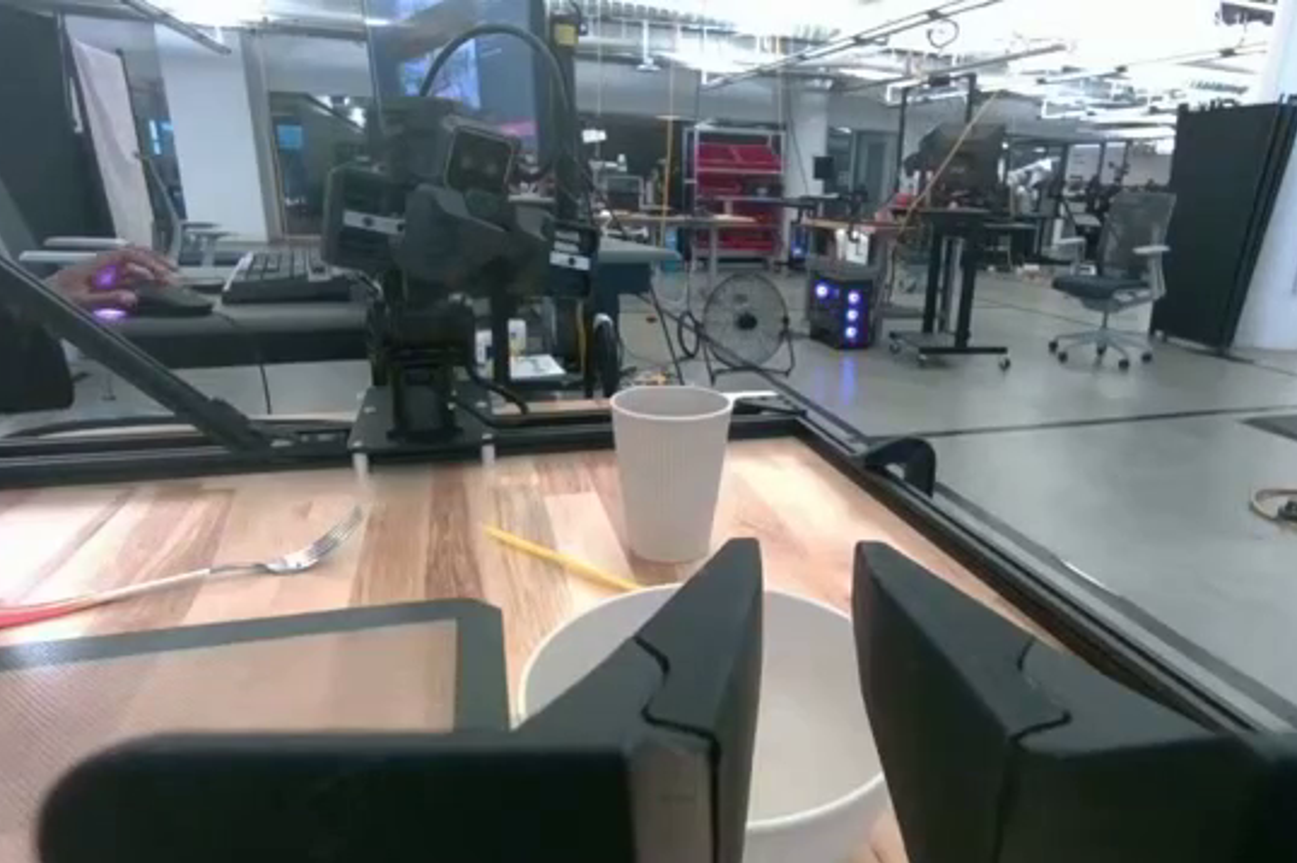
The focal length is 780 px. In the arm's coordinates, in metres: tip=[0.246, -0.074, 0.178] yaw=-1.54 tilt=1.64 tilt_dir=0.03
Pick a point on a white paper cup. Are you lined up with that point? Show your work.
White paper cup: at (681, 502)
Spot straight below the gripper: below the picture
Offset right in the picture ≈ -0.040 m
Offset up in the picture ≈ 0.395 m
Picture right, in the arm's axes = (cos(yaw), sin(yaw)) = (cos(-1.54), sin(-1.54)) = (0.031, -1.000)
Picture up, in the arm's axes = (-sin(yaw), cos(yaw)) = (1.000, 0.031)
Move = offset right · picture right + offset up · picture up = -0.040 · (0.031, -1.000) + 0.395 · (1.000, 0.031) = (0.394, 0.052) m
New position = tip + move = (0.246, -0.074) + (0.394, 0.052) = (0.640, -0.022) m
Distance to move = √(0.394² + 0.052²) = 0.397 m
Lined up (within 0.02 m)? 0.397 ≥ 0.02, so no
